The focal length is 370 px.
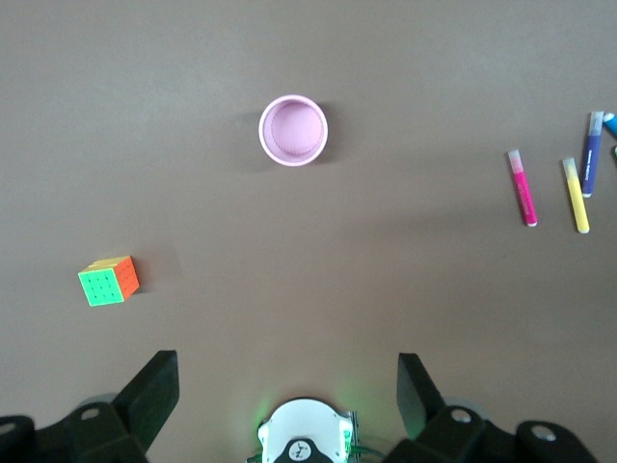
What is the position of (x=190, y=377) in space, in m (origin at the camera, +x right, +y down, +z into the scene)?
(-0.232, 0.273, 0.713)

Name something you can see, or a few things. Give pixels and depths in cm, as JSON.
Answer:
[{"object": "pink cup", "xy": [294, 131], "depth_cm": 57.2}, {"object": "pink marker", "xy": [522, 186], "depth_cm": 59.1}]

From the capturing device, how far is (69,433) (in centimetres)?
9.8

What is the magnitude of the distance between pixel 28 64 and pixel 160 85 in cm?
19.6

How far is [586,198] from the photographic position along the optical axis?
0.60 metres

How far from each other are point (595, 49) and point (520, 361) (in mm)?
530

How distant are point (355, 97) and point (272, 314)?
39.1cm

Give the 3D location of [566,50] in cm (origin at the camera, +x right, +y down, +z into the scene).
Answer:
(37.1, -26.9, 53.9)

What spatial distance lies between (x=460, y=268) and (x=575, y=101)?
307 mm

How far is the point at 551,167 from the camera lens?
589 mm

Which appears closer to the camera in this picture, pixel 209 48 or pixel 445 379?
pixel 209 48

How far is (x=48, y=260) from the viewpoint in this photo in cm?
64.5

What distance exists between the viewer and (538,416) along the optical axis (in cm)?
73.1

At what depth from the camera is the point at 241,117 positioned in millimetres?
572

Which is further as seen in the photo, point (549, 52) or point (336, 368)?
point (336, 368)

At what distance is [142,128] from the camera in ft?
1.90

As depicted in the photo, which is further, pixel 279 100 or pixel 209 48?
pixel 209 48

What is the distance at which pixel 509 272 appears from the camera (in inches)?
25.33
